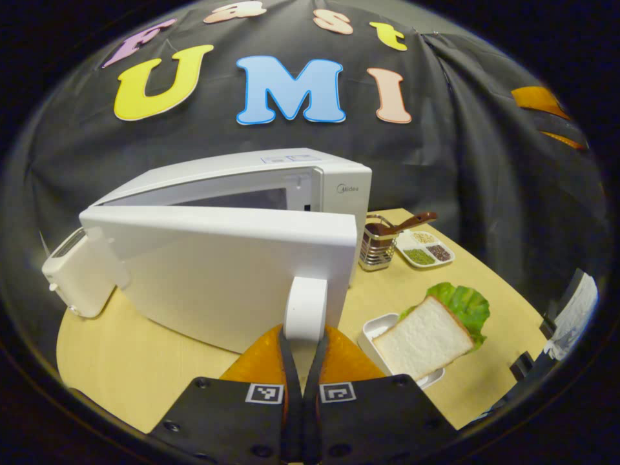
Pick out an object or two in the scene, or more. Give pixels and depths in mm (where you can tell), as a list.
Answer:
- white handle (305, 309): 118 mm
- microwave (289, 177): 271 mm
- wire holder (376, 249)
- wooden table (146, 362)
- small white tray (374, 326): 299 mm

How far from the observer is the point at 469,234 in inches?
30.59

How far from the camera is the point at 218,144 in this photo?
525 millimetres

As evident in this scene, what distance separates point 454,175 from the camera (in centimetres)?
76.6

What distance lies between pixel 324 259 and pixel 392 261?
432mm

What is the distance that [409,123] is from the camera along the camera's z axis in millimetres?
650

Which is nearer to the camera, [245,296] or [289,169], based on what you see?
[245,296]

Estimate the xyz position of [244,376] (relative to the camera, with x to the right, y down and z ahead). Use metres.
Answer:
(-0.030, 0.077, 0.071)

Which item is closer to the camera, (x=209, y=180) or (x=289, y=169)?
(x=209, y=180)

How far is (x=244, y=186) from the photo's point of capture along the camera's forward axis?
0.254m

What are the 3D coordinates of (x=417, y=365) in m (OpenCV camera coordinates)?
(0.150, 0.205, 0.197)

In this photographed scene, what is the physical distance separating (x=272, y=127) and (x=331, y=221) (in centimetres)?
57.4

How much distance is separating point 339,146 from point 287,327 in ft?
2.234

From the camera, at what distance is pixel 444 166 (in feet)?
2.449

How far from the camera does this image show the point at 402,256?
523mm

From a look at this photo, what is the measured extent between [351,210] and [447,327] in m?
0.237

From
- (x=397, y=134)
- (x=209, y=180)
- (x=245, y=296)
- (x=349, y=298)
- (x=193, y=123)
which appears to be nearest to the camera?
(x=245, y=296)

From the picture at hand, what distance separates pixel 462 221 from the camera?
2.631 ft
